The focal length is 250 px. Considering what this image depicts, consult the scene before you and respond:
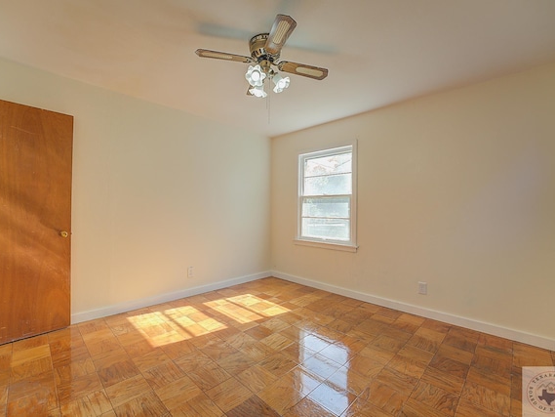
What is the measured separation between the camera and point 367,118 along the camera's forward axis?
329cm

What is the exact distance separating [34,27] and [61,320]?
8.11ft

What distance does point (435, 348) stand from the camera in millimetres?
2208

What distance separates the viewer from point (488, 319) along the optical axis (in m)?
2.51

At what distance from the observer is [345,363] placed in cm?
195

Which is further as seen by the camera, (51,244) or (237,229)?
(237,229)

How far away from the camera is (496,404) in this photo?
5.19 feet

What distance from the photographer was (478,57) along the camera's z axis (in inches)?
83.7

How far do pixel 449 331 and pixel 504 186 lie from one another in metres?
1.50

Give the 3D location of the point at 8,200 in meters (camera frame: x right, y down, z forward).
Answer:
(-2.31, -0.07, 2.00)

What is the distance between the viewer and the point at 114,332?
2287 millimetres

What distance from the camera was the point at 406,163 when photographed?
3002 mm

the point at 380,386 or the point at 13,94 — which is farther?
the point at 13,94

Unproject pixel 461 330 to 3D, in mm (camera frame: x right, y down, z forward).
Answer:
(1820, 1212, 2548)

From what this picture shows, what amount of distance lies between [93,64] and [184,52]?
0.92 meters

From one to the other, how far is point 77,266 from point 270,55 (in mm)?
2700

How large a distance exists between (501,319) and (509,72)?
7.54ft

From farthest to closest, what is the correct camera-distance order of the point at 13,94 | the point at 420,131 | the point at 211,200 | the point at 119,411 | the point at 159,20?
the point at 211,200 > the point at 420,131 > the point at 13,94 > the point at 159,20 > the point at 119,411

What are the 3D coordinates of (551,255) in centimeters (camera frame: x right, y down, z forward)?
(235, 40, 225)

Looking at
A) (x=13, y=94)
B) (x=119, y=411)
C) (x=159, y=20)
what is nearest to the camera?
(x=119, y=411)

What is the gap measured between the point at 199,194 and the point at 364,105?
244 cm

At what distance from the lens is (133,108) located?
2.78 m

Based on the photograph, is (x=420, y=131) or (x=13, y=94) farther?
(x=420, y=131)
